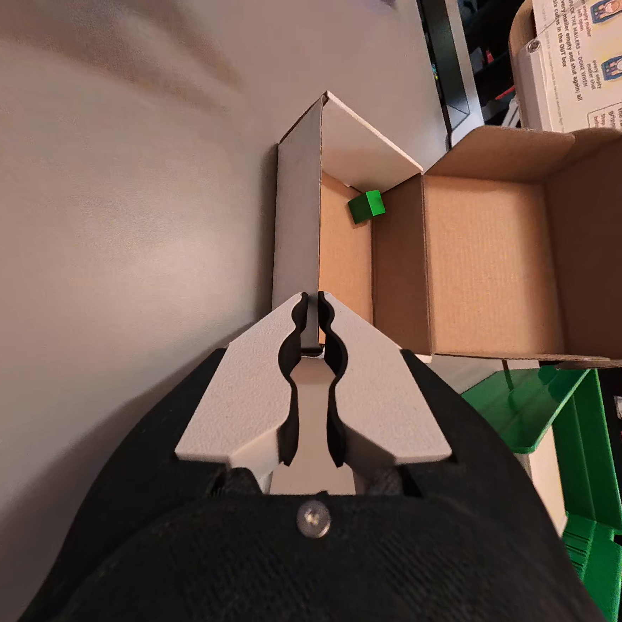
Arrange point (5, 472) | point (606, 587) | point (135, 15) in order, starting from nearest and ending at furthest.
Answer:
point (5, 472) < point (135, 15) < point (606, 587)

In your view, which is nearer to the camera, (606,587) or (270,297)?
(270,297)

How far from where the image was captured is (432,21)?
429mm

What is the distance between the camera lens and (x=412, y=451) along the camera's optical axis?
2.49 inches

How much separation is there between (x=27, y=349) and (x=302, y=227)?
5.41 inches

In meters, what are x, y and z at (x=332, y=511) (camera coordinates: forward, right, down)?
(0.050, 0.004, 0.036)

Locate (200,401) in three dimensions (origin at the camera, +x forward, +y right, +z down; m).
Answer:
(0.075, -0.029, 0.024)

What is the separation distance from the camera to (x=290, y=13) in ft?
0.79

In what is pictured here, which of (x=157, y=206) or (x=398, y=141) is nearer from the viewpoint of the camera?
(x=157, y=206)

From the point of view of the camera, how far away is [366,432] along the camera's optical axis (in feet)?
0.22

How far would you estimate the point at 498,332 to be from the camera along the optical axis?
209 millimetres

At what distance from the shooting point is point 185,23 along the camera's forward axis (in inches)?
7.07

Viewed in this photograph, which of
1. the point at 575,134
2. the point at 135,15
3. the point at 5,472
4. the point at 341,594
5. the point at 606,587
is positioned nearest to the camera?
the point at 341,594

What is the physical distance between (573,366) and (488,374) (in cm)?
22.6

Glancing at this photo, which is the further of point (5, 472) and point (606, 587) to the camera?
point (606, 587)

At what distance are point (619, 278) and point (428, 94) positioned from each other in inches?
13.33

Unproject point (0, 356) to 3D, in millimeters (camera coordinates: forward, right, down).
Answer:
(110, -119, 18)

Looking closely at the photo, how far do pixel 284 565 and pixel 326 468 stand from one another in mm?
172

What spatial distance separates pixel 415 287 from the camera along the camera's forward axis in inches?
8.53

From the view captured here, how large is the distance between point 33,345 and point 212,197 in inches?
4.49

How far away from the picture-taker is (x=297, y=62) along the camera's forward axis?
23.8cm

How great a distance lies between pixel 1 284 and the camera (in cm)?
11.3

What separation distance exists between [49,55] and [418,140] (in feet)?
1.13
